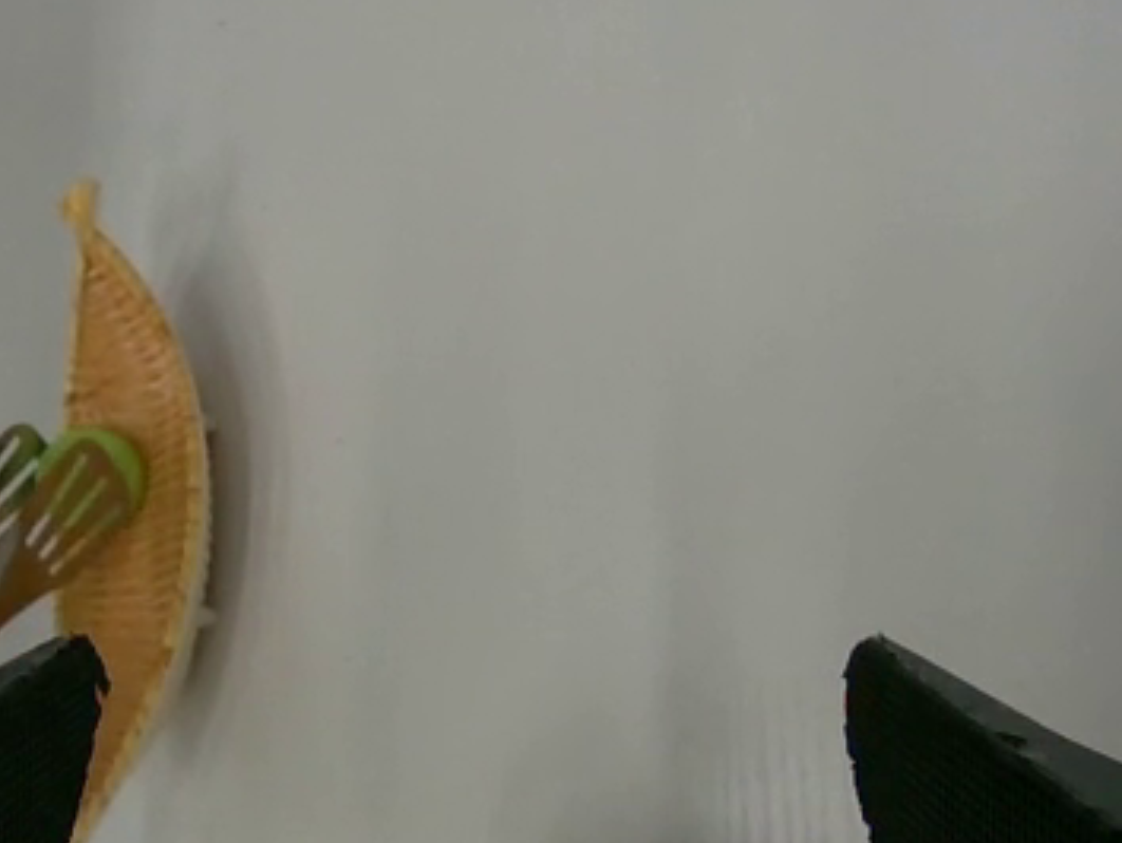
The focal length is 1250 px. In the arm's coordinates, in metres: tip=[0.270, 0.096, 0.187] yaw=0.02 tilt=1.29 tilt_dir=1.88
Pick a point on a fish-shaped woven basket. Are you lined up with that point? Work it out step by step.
Fish-shaped woven basket: at (131, 600)
Spot straight below the gripper: (1026, 751)
Offset right in the picture ≈ -0.352 m
Offset up in the picture ≈ 0.081 m
Picture right, in the arm's axes = (cos(yaw), sin(yaw)) = (cos(0.02), sin(0.02)) = (1.000, 0.020)
Picture up, in the arm's axes = (-sin(yaw), cos(yaw)) = (-0.020, 1.000)
Move = offset right × picture right + offset up × picture up = -0.352 × (1.000, 0.020) + 0.081 × (-0.020, 1.000) = (-0.354, 0.074) m
Target = tip + move = (0.270, 0.096) + (-0.354, 0.074) = (-0.084, 0.170) m
Length of the move = √((-0.354)² + 0.074²) = 0.362 m
Lined up (within 0.02 m)? 0.362 ≥ 0.02, so no
